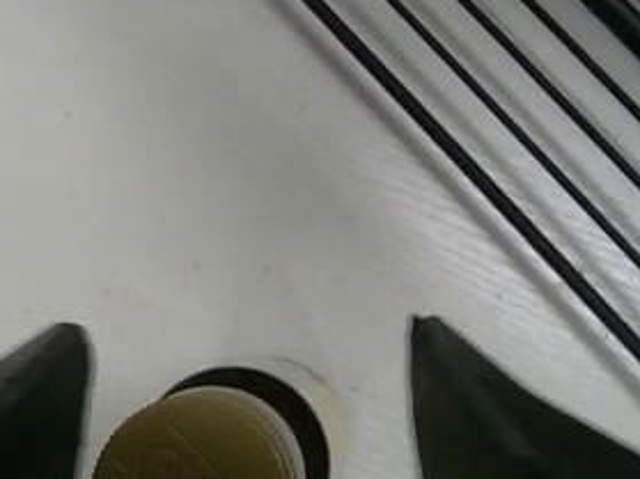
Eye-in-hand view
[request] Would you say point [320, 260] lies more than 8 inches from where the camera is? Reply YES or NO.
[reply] YES
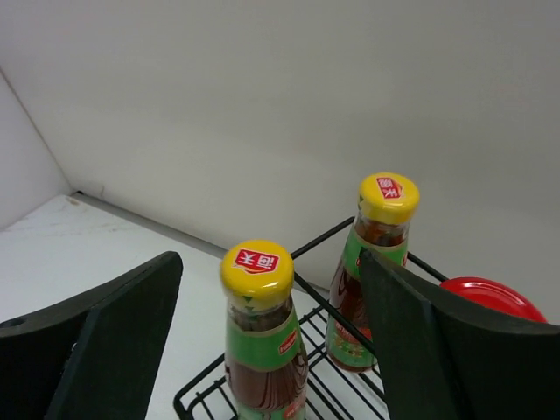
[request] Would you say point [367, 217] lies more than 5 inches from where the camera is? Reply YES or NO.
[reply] YES
